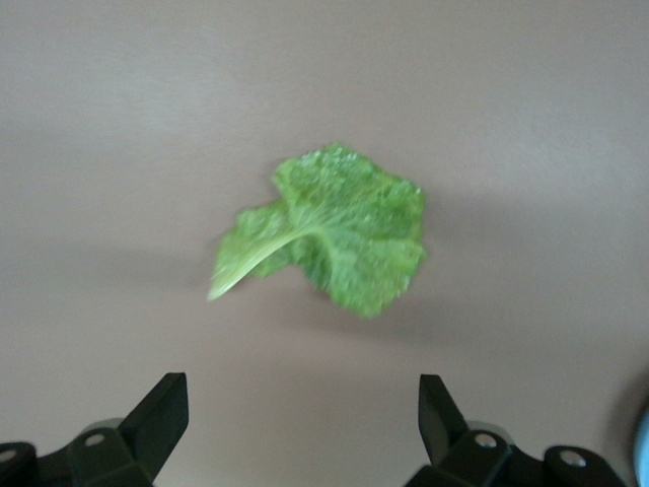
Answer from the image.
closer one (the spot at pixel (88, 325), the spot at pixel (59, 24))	The spot at pixel (59, 24)
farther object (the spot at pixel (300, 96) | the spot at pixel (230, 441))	The spot at pixel (230, 441)
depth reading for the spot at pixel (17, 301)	31.3 cm
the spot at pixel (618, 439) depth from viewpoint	37.3 cm
